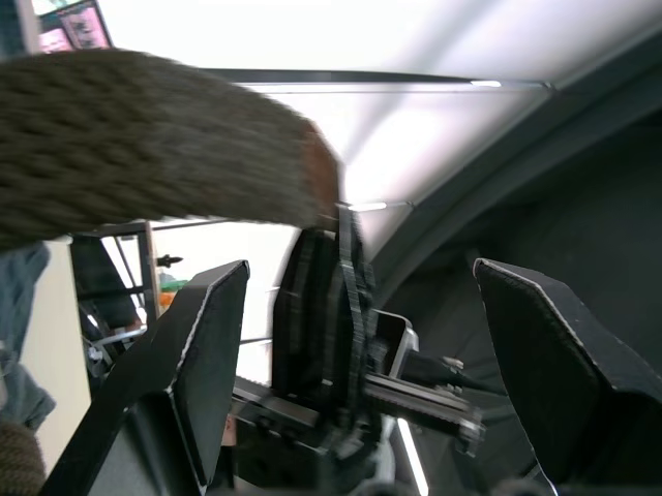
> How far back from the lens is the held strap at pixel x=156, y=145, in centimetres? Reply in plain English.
Approximately 7.1 centimeters.
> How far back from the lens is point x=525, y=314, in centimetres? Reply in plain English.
Approximately 7.8 centimeters.
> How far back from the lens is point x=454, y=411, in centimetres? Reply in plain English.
Approximately 14.3 centimeters.
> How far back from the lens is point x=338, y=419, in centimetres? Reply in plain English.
Approximately 13.5 centimeters.
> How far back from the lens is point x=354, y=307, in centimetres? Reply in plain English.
Approximately 13.1 centimeters.
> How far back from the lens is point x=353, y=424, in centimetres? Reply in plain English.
Approximately 13.8 centimeters.
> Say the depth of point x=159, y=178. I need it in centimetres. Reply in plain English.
Roughly 7.2 centimeters.
